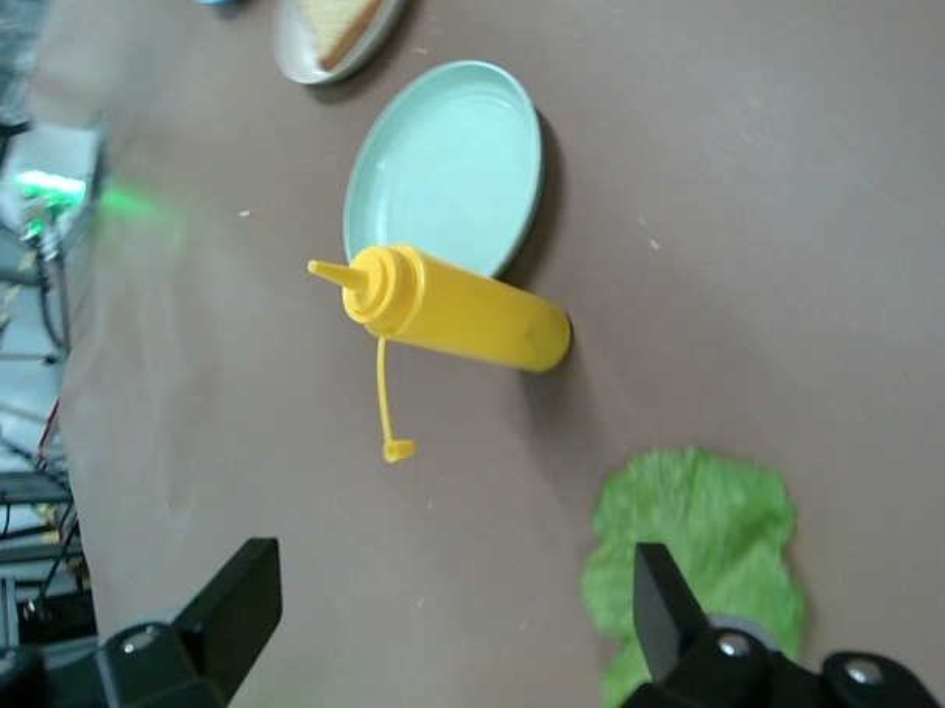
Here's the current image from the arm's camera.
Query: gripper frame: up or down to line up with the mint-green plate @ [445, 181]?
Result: Up.
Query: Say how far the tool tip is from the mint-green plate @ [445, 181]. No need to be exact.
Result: 361 mm.
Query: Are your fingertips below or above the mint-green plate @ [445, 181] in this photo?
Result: Below.
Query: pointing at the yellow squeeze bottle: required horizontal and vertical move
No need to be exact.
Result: Left 30 mm; up 63 mm.
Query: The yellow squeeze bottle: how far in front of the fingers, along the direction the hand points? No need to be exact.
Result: 124 mm.
